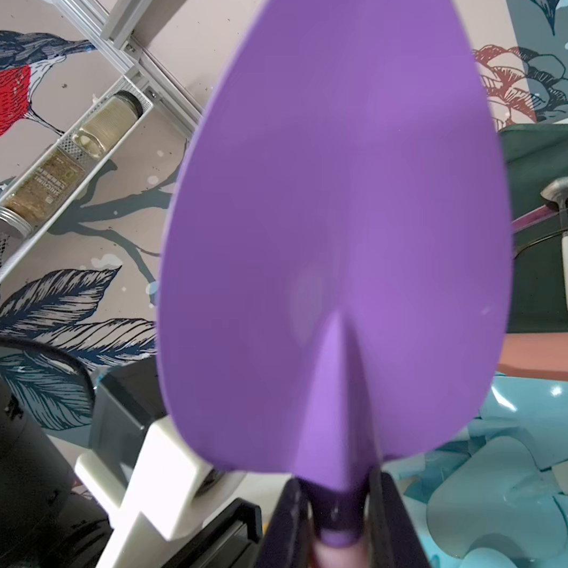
To get the purple shovel at <334, 291> straight ahead of the gripper, up or down in its camera view?
A: down
B: up
B
